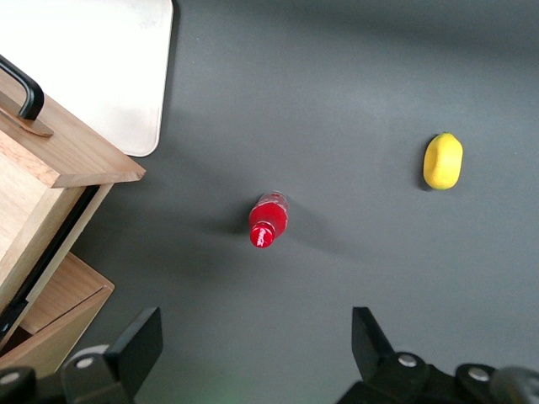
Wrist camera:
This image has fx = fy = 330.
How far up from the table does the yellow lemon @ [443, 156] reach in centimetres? 4.5
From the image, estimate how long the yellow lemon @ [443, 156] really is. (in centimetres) 8.5
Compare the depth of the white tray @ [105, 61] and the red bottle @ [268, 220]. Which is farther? white tray
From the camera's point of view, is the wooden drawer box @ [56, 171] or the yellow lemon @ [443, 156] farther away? yellow lemon
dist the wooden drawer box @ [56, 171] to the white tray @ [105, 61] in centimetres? 36.7
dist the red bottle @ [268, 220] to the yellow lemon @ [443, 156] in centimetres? 29.0
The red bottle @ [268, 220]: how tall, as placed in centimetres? 19.2
